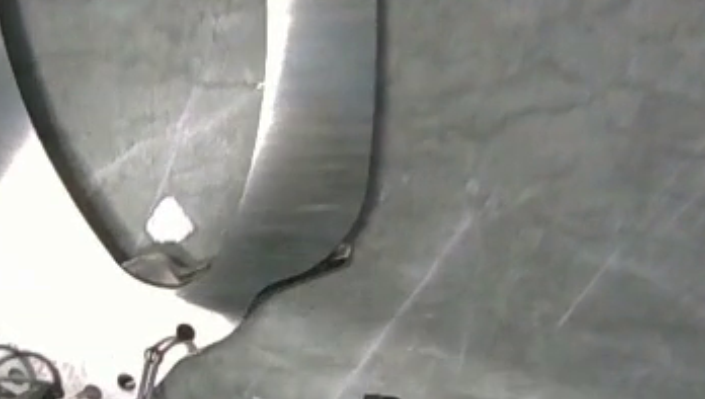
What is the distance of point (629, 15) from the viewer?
0.144 meters

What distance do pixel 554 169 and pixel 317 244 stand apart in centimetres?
4.4

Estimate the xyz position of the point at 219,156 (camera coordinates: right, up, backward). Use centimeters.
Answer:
(-2.5, 0.8, -16.6)

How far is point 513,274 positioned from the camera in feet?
0.528

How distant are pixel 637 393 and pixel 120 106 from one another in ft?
0.360

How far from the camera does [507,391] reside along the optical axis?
169mm

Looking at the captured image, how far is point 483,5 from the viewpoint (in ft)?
0.484

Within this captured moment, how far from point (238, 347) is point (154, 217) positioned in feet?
0.105

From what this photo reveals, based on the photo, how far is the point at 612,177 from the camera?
15.2 cm

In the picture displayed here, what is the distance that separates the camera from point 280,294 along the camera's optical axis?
0.566 ft

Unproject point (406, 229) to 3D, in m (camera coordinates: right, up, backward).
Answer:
(0.009, -0.006, -0.163)

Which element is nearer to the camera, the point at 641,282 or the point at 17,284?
the point at 641,282

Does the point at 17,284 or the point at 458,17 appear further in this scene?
the point at 17,284

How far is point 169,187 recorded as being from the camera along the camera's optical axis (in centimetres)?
17.0

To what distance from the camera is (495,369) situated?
168 millimetres

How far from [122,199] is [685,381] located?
11.0cm

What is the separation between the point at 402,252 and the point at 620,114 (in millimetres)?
44

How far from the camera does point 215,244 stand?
0.565 feet

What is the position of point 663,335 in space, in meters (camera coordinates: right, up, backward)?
(0.054, -0.024, -0.159)
